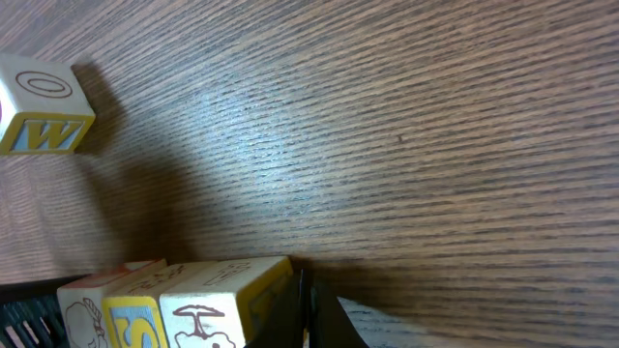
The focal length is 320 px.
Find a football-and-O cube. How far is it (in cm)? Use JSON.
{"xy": [45, 111], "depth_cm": 12.5}
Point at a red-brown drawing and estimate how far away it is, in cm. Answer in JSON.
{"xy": [42, 83], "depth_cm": 13.0}
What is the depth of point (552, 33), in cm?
7.0
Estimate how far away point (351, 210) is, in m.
0.10
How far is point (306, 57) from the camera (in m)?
0.10
